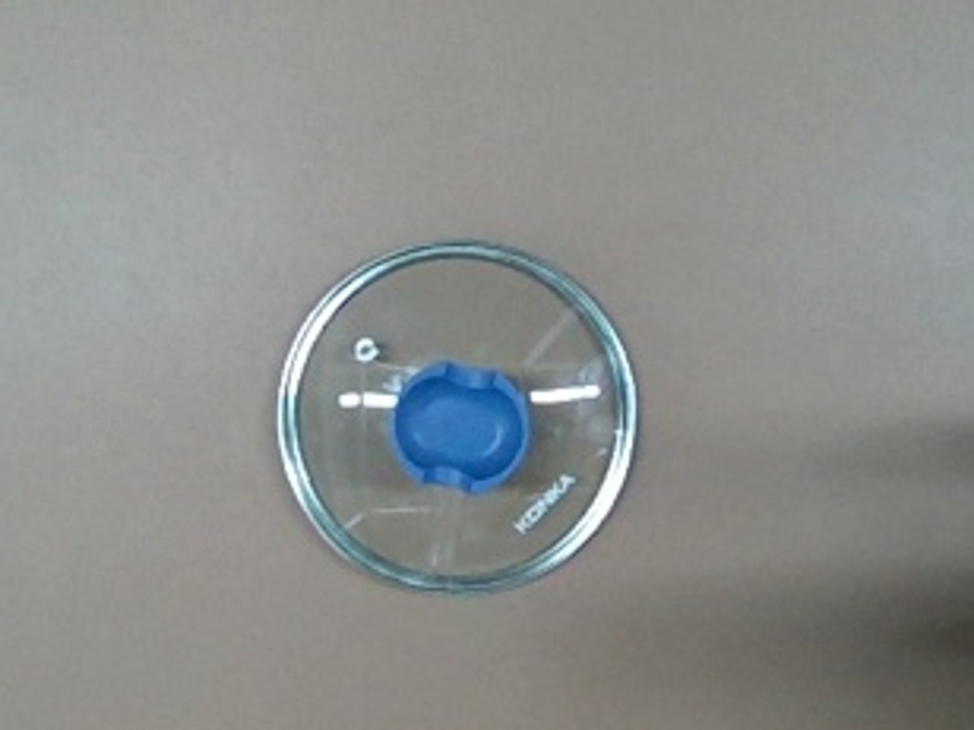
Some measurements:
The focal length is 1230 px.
open gripper how much for the blue knob, in centimetres? Number only. 6.2
